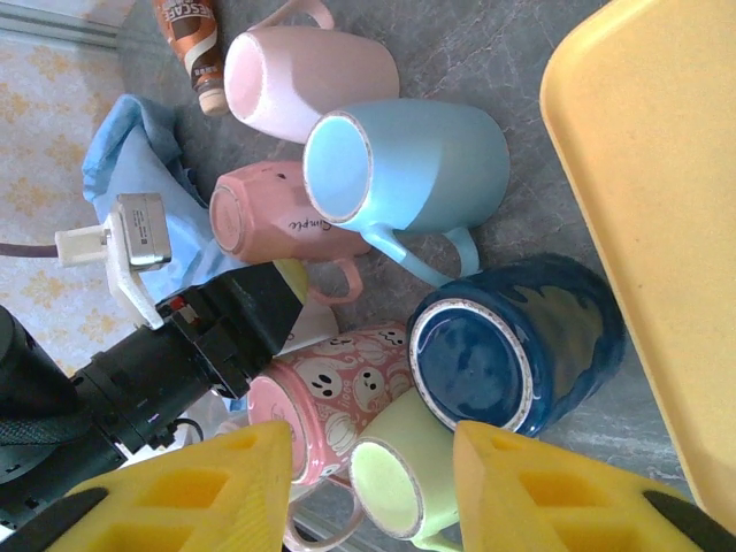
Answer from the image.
Would moving the dark blue mug seen at (x=518, y=345) rightward in the camera view bring it horizontally closer to the ghost-patterned mug seen at (x=345, y=397)?
A. yes
B. no
=> B
For a time-of-flight sensor at the lens, would the dark blue mug seen at (x=518, y=345) or the ghost-patterned mug seen at (x=345, y=397) return its echo later? Pick the dark blue mug seen at (x=518, y=345) or the ghost-patterned mug seen at (x=345, y=397).
A. the ghost-patterned mug
B. the dark blue mug
=> A
If the dark blue mug seen at (x=518, y=345) were pushed straight away from the green mug seen at (x=397, y=483), which way would it move from the camera's view, right or left?
A. right
B. left
=> A
